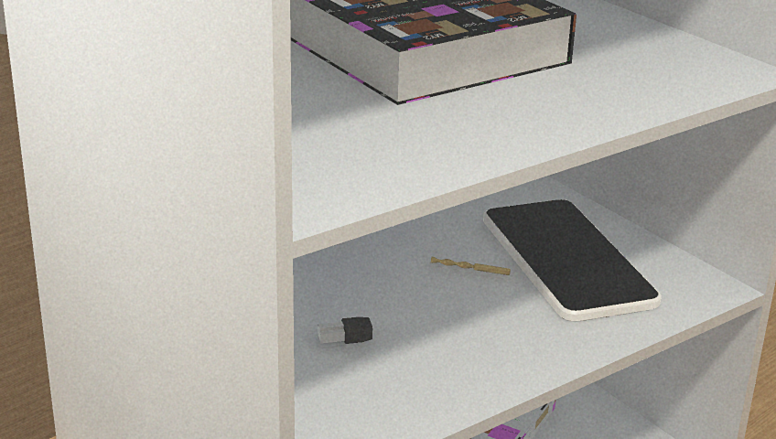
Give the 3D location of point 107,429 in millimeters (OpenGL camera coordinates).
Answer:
(-184, -138, -832)

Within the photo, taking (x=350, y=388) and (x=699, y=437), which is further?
(x=699, y=437)

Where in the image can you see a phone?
(570, 261)

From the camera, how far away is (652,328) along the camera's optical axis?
796 millimetres

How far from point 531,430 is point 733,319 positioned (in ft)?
0.561

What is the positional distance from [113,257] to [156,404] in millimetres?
90

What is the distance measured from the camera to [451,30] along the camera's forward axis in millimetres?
728

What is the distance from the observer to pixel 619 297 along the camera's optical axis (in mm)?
812

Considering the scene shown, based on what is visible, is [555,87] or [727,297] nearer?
[555,87]

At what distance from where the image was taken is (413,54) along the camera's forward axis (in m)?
0.706

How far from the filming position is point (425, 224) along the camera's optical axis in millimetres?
910

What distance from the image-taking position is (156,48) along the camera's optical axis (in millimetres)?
613

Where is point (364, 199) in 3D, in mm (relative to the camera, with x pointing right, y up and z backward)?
(-11, 9, -609)

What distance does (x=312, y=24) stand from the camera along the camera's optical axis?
2.539 feet

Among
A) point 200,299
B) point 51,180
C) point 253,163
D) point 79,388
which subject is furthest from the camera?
point 79,388

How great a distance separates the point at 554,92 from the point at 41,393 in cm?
173.9

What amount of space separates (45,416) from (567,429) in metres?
1.470

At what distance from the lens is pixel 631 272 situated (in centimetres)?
84.2
